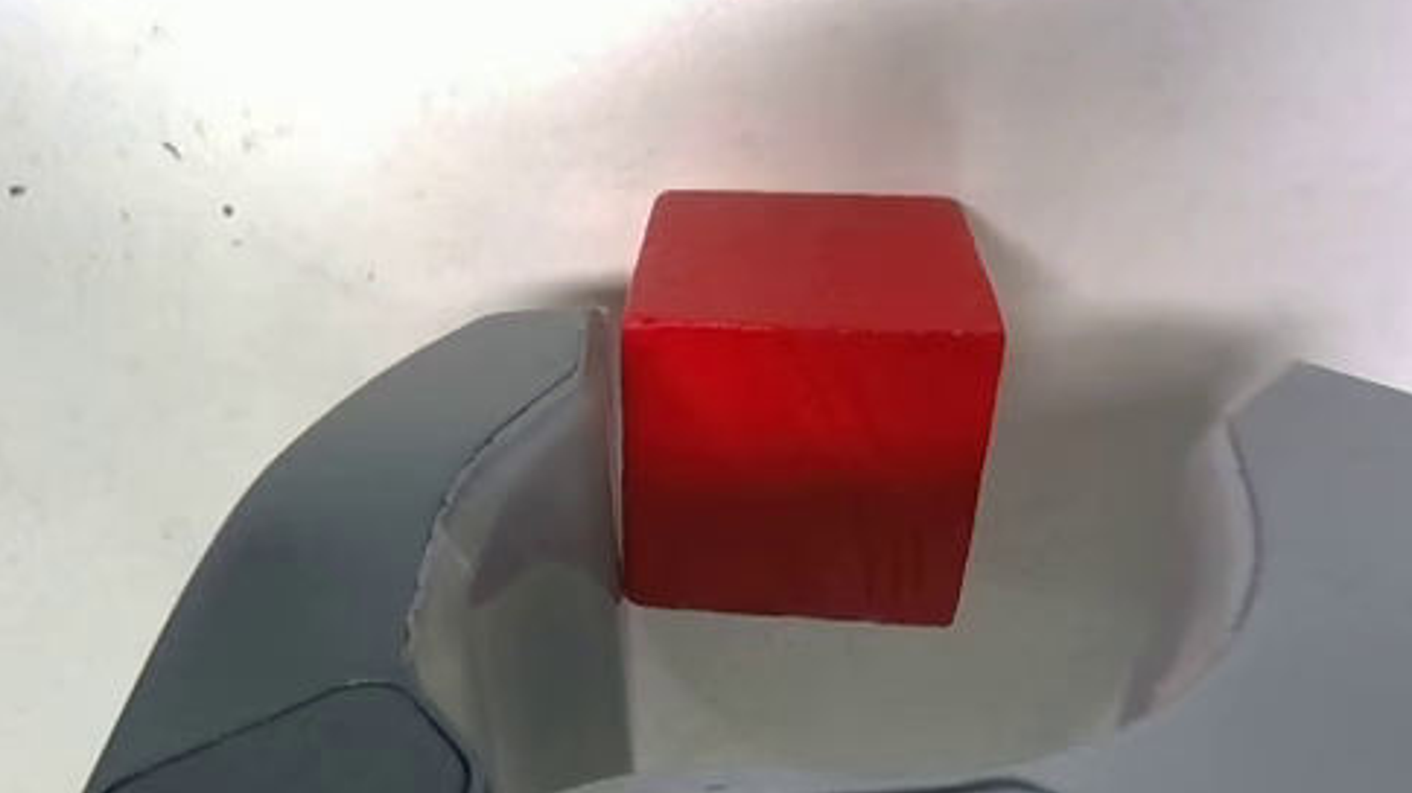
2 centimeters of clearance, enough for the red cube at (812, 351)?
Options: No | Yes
No

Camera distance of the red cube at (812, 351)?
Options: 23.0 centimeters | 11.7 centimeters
11.7 centimeters

